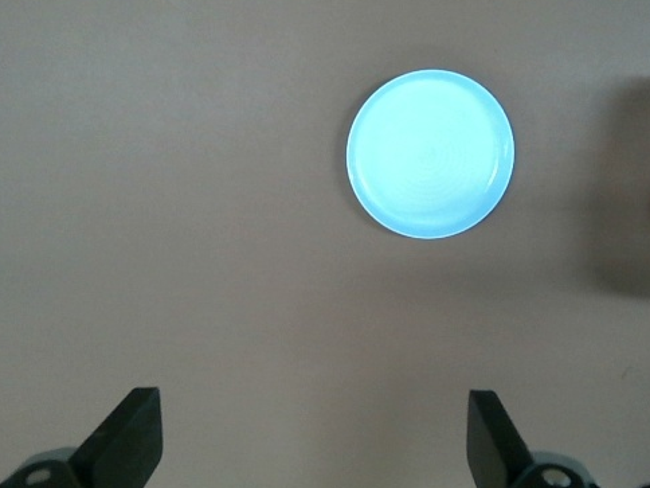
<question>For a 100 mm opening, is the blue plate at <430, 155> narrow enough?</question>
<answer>nope</answer>
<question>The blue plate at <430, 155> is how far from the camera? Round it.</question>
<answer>0.59 m</answer>
